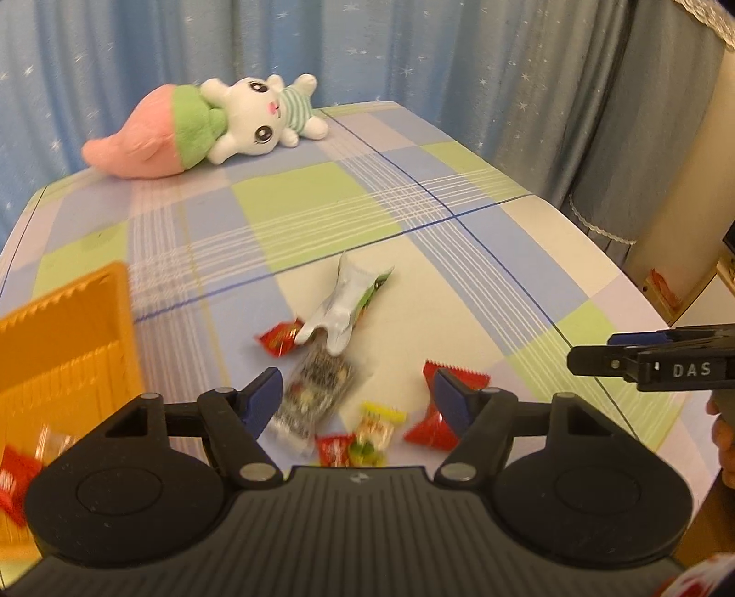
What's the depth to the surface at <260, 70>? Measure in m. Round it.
About 0.57 m

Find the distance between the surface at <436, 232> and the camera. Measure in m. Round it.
About 0.38 m

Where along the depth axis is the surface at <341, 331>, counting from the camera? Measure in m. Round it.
About 0.25 m

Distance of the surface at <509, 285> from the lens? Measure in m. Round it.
About 0.33 m

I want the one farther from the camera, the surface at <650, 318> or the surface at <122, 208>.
The surface at <122, 208>

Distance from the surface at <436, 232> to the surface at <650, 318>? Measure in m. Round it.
About 0.30 m

